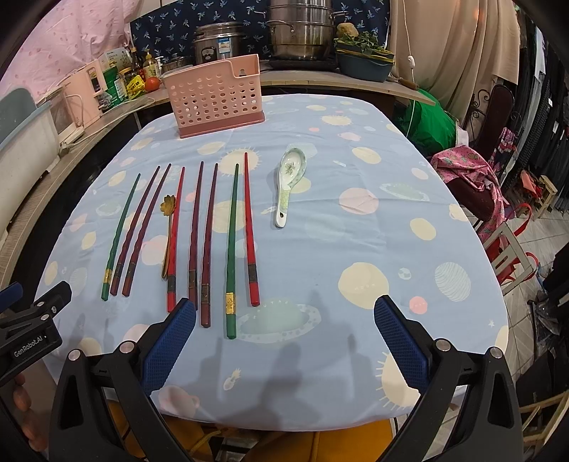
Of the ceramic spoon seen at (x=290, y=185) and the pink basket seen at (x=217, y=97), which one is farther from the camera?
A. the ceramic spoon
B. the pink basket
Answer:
B
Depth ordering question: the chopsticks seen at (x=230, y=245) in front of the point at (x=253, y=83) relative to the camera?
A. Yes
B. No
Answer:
A
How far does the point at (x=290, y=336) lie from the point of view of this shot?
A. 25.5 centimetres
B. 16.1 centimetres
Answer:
B
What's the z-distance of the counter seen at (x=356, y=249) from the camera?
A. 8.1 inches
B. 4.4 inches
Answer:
A
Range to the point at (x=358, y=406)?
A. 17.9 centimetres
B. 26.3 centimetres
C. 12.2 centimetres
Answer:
C
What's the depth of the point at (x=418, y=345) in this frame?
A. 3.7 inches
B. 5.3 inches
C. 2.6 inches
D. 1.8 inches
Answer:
C
